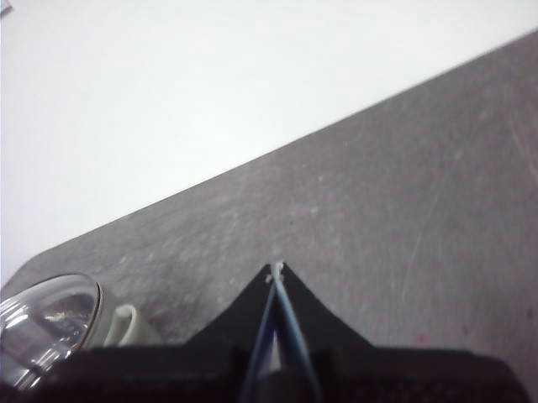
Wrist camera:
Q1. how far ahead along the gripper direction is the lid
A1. Only counting the approach direction, the lid is forward of the fingertip plane by 10.2 in.

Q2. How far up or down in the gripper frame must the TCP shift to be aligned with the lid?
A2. On the wrist cam picture, the lid is away from where the fingers aim, vertically, by 9.0 in down.

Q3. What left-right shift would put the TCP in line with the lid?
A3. The left/right gap between the gripper fingers and the lid measures 10.8 in left.

